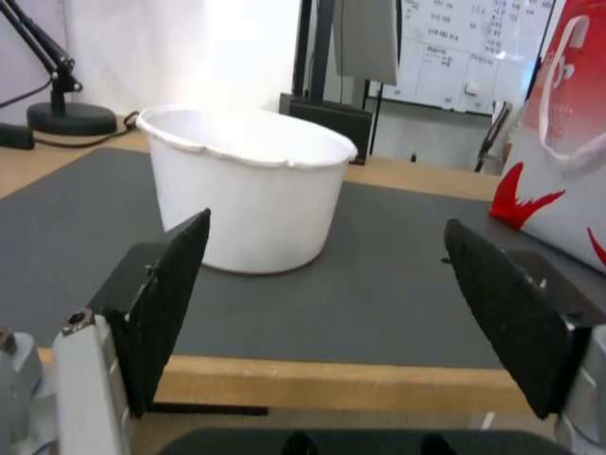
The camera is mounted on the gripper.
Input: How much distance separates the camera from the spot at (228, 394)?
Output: It's roughly 22.1 cm from the lens.
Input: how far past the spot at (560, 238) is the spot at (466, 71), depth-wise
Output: by 233.4 cm
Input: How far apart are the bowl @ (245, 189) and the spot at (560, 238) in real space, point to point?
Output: approx 48.2 cm
